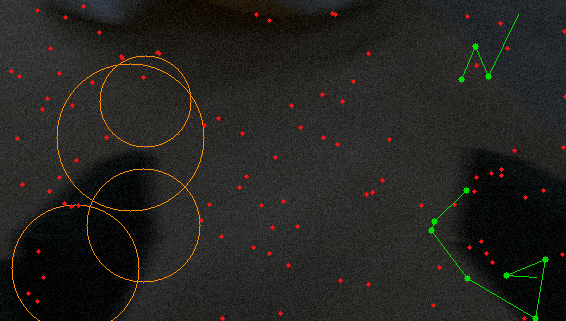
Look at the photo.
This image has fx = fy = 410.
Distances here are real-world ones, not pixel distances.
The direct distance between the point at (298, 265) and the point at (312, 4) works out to 10 centimetres.
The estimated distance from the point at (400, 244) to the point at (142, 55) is 13 centimetres.
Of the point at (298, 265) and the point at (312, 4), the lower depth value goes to the point at (298, 265).
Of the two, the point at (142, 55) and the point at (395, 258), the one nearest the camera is the point at (395, 258).
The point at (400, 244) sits 14 centimetres from the camera.
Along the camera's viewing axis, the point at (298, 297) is 13 centimetres out.
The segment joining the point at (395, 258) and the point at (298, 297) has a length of 4 centimetres.
